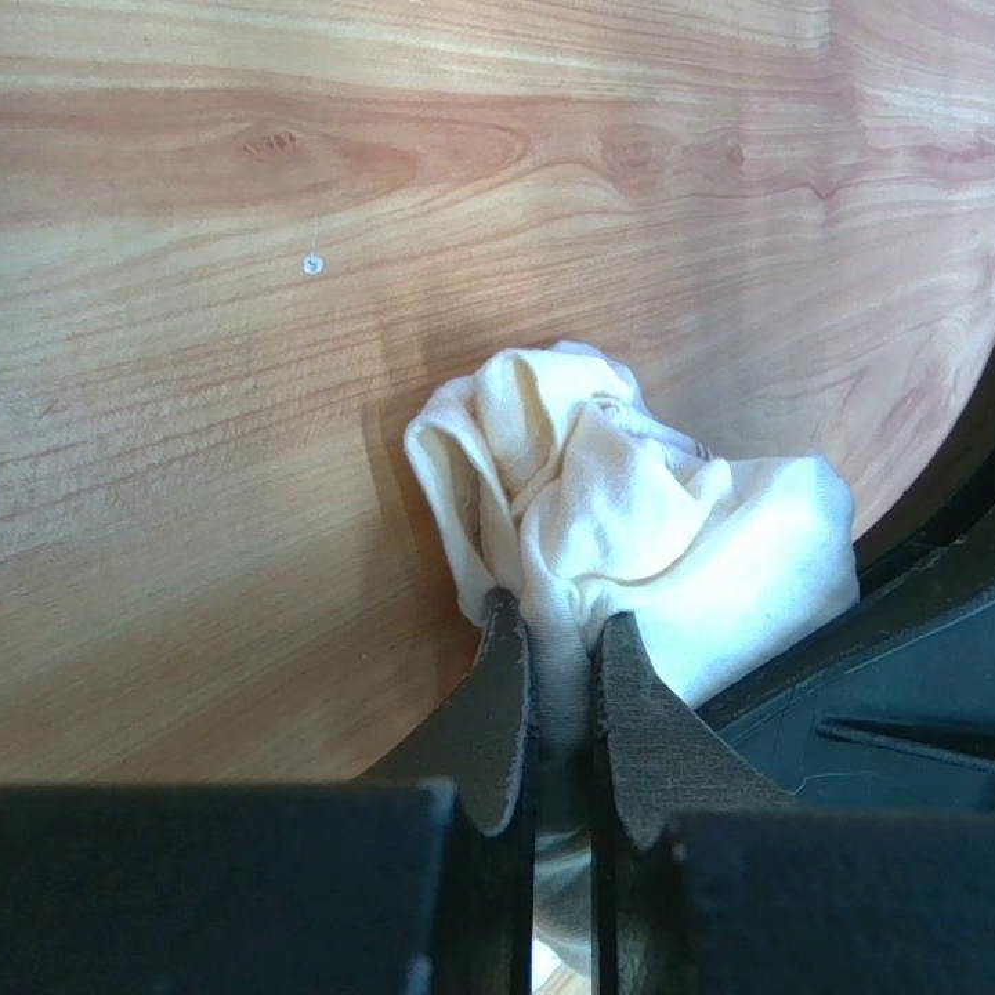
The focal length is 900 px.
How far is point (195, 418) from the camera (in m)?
0.110
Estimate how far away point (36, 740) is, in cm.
9.8
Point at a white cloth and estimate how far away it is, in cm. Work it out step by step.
Location: (601, 520)
Endpoints: (551, 349), (724, 685)
Apparent size = √((724 − 551)² + (685 − 349)²) = 378 px
Real size ≈ 5.9 cm
Distance = focal length × real size ÷ apparent size = 900 × 5.9 ÷ 378 = 14.0 cm
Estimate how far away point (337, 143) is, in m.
0.124
